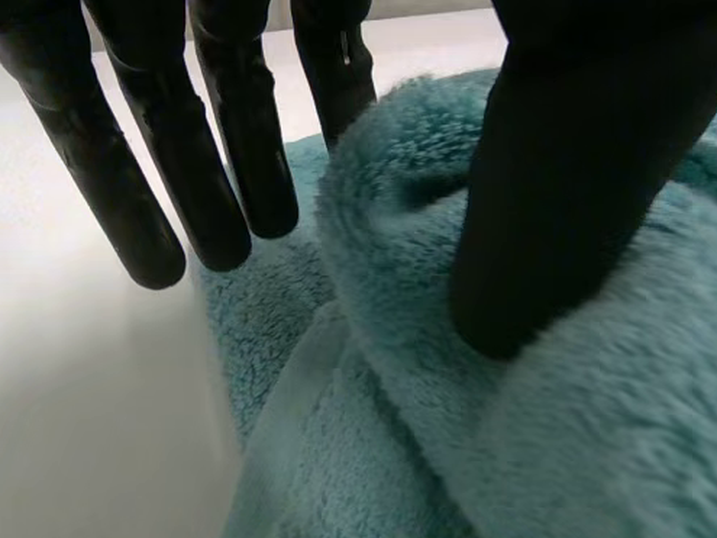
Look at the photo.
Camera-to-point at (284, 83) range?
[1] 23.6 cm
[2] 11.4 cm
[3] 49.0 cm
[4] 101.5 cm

[3]

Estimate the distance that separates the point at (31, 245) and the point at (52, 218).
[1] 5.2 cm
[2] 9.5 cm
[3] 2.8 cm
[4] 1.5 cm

[3]

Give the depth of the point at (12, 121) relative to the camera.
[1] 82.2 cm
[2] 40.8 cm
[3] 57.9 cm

[2]

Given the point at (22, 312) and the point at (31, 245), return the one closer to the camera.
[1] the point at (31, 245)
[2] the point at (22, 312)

[2]

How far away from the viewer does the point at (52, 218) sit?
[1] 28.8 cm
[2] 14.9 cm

[1]

